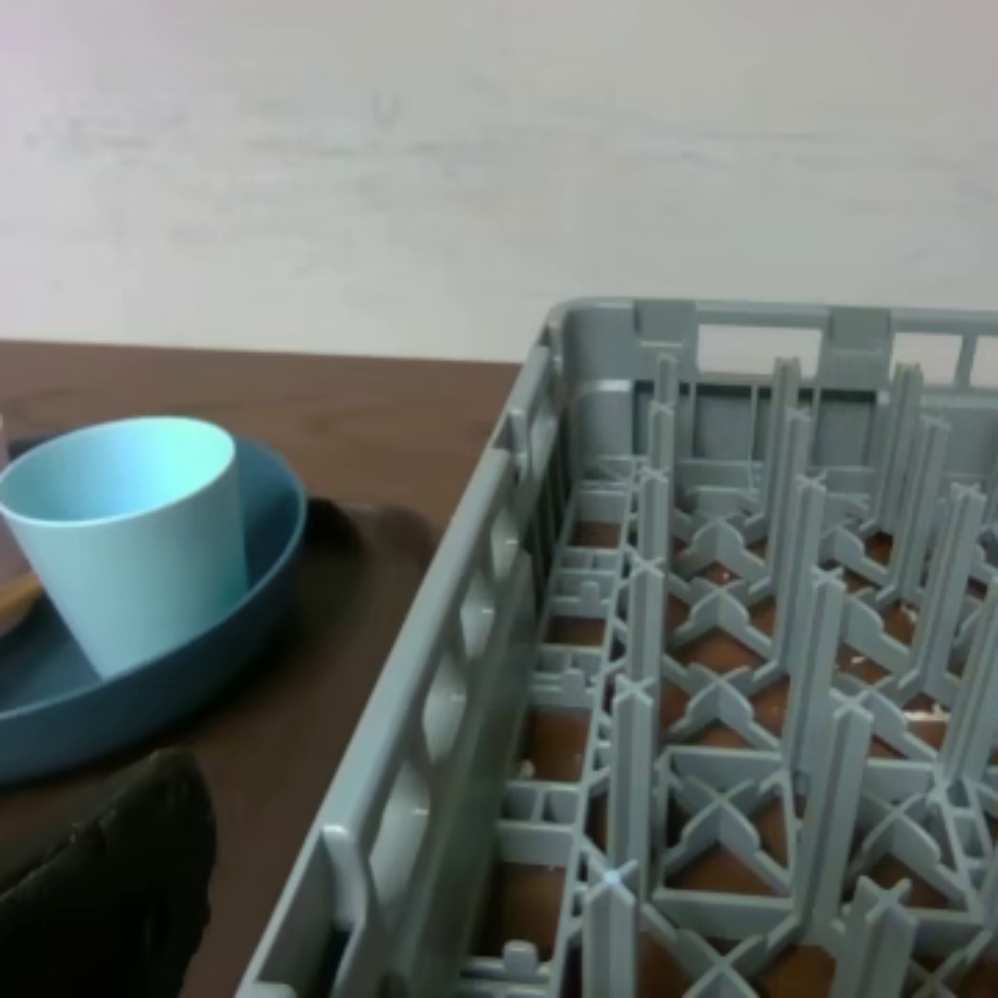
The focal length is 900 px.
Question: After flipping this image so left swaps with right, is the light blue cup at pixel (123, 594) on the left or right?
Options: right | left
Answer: right

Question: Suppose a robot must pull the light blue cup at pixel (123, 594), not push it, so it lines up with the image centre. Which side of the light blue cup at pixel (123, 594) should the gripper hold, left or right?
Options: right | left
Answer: right

